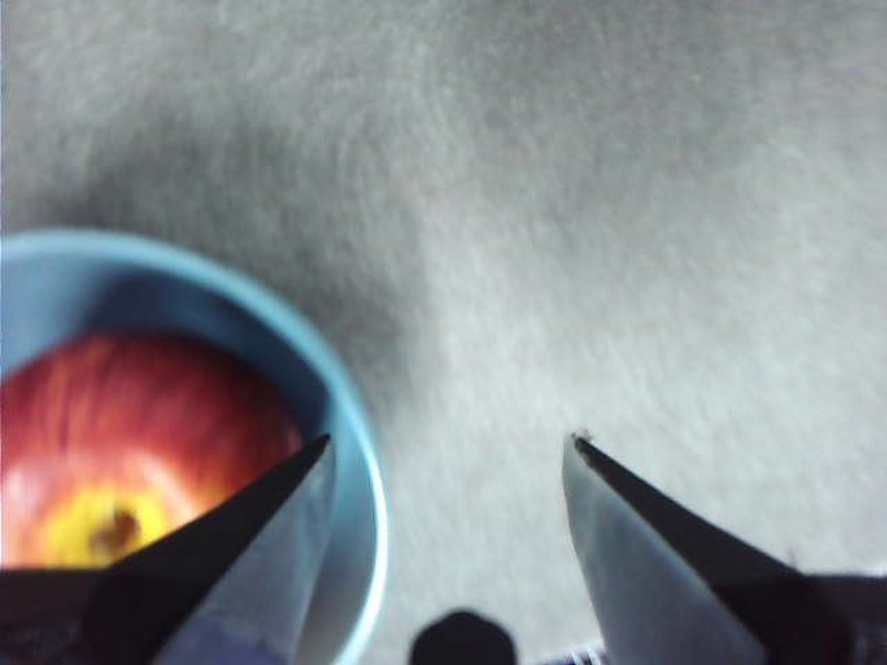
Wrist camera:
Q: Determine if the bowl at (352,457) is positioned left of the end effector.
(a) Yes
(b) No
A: (a)
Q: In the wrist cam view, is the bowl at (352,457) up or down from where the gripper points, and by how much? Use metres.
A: 0.014 m down
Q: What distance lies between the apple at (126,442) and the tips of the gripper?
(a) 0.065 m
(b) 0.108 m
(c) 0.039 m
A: (a)
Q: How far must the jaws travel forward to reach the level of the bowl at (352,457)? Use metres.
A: 0.019 m
